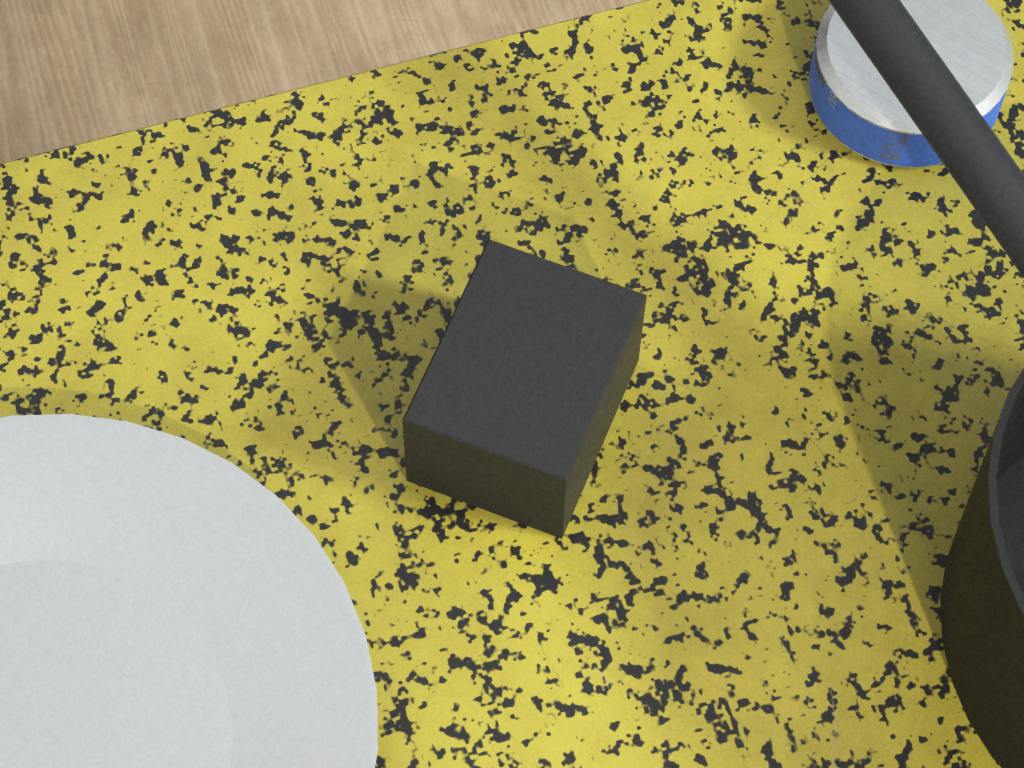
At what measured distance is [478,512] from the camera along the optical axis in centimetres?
94.6

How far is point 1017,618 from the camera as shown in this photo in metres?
0.812

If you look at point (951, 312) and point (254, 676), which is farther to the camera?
point (951, 312)

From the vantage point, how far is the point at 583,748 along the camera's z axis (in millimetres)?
901

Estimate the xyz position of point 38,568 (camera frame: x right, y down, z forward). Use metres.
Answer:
(-0.187, 0.073, 0.928)

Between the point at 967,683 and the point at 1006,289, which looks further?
the point at 1006,289

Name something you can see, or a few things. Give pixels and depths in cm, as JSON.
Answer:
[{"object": "box", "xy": [523, 388], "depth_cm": 90.7}]

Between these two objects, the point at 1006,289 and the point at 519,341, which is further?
the point at 1006,289

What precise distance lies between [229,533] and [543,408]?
0.441 feet

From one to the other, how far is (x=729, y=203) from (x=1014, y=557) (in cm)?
19.7

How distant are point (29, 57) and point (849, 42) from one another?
112.6 centimetres

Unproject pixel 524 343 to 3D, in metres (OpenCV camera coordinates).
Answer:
(0.005, -0.016, 0.916)

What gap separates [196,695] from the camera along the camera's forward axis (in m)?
0.905

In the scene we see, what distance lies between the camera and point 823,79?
100.8 cm

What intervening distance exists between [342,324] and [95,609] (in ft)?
0.522

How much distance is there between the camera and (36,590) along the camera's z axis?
92.4 cm

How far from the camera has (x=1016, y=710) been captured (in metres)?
0.853

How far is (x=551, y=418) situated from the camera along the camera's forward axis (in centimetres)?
90.1
